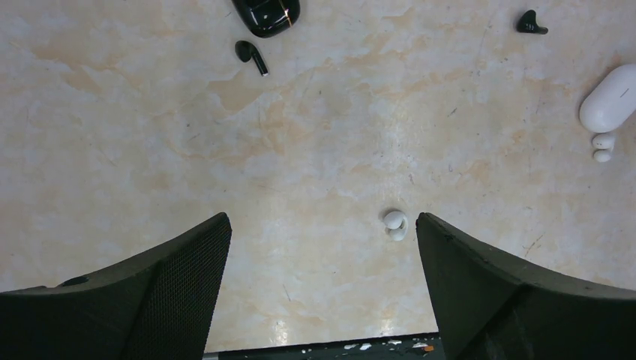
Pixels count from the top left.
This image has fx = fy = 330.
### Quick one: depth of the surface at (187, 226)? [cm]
27.9 cm

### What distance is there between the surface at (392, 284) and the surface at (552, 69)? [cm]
25.2 cm

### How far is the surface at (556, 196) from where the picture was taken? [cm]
32.7 cm

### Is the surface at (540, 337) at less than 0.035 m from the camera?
no

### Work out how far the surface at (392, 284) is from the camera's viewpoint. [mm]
322 mm

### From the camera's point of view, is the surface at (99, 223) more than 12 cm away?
yes

